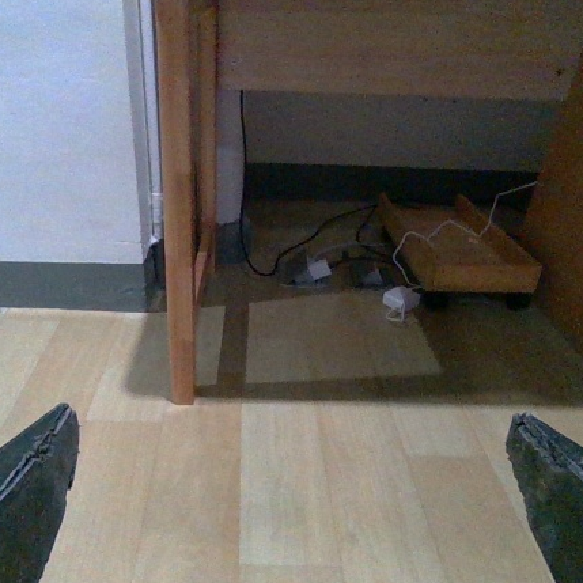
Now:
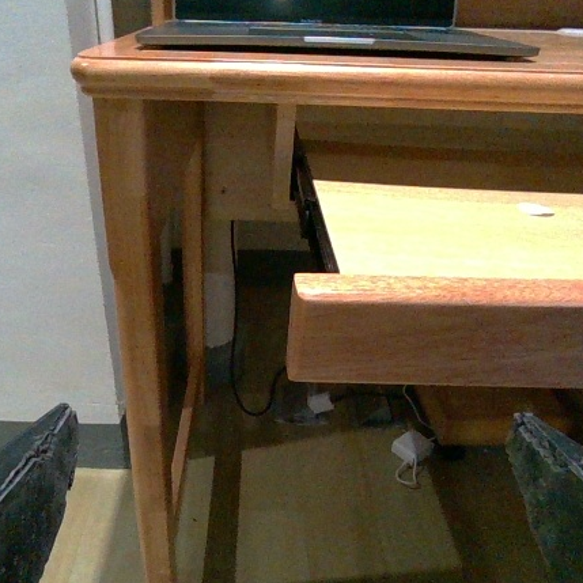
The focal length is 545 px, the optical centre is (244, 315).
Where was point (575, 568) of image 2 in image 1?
on the gripper
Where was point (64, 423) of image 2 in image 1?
on the gripper
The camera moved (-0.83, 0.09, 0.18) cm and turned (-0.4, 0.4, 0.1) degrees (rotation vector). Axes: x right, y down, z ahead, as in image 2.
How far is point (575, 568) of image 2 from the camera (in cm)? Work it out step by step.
In image 1: it moves with the camera, so can't triangulate
Depth ≈ 8.3 cm
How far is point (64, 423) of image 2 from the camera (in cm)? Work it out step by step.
In image 1: it moves with the camera, so can't triangulate
Depth ≈ 9.4 cm
